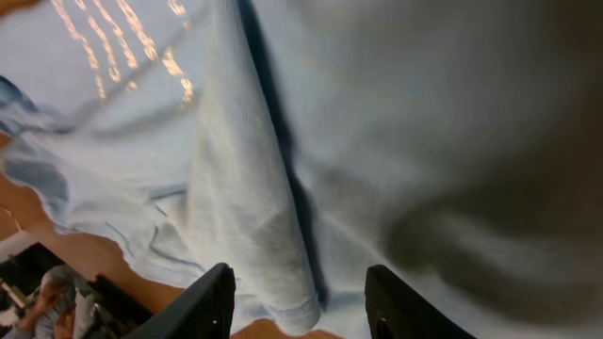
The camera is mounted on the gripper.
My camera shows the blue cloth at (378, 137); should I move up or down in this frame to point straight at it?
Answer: up
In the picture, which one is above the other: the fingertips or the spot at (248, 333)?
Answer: the fingertips
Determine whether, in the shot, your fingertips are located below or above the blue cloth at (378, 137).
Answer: below
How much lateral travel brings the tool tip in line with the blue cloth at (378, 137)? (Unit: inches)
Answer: right 1.1 in
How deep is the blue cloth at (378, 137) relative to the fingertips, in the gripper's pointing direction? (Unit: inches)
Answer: 1.2 in
